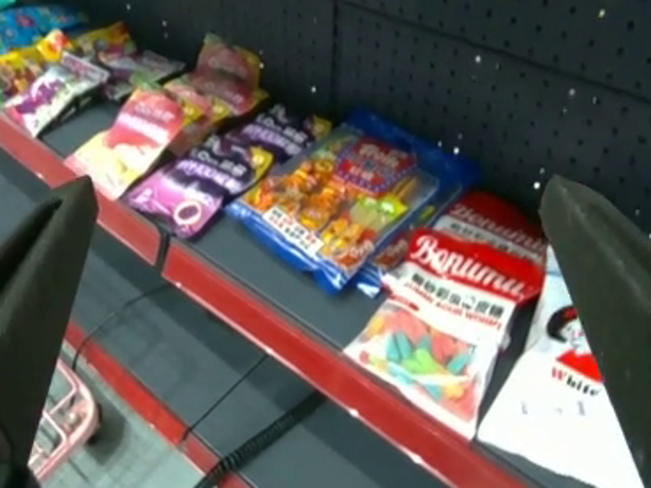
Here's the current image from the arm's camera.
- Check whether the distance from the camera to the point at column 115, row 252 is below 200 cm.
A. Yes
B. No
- A.
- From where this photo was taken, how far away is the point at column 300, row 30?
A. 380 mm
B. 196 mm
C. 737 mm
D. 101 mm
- C.
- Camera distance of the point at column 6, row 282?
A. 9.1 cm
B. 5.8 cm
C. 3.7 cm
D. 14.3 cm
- A.
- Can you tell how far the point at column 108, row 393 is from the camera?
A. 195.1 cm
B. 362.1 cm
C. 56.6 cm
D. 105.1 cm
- D.
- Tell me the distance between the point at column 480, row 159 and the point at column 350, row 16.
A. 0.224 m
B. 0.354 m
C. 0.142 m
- A.
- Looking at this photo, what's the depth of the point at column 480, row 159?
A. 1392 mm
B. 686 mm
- B.
